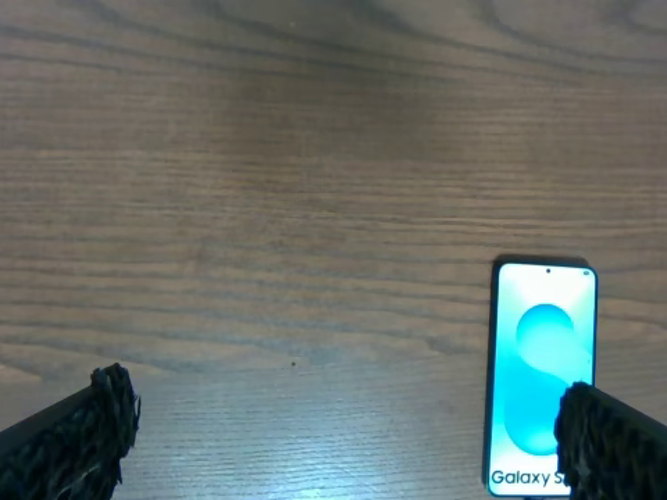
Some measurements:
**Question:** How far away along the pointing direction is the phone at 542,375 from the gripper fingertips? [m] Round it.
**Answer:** 0.17

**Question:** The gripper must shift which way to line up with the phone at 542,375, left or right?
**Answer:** right

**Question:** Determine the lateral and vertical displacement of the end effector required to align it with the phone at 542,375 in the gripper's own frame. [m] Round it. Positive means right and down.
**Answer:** [0.13, 0.14]

